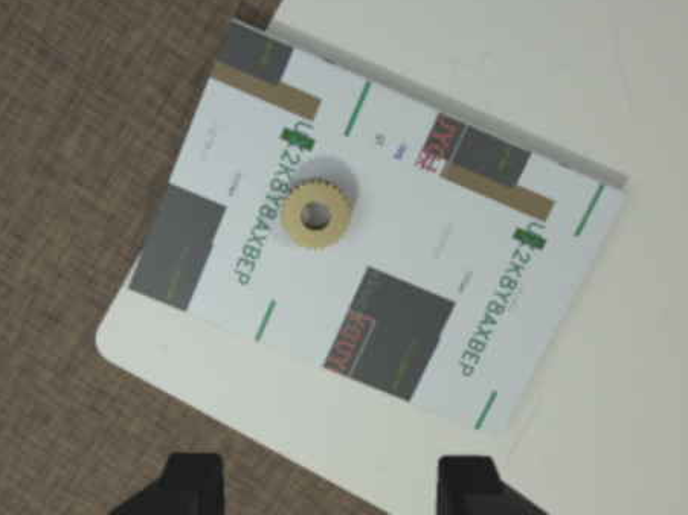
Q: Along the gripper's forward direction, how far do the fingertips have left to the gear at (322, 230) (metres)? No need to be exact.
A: 0.23
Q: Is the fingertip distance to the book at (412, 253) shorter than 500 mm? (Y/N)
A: Y.
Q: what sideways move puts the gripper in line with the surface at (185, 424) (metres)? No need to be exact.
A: 0.08 left
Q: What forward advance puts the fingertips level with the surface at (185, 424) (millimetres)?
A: 248
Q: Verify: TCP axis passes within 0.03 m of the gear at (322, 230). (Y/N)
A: Y.
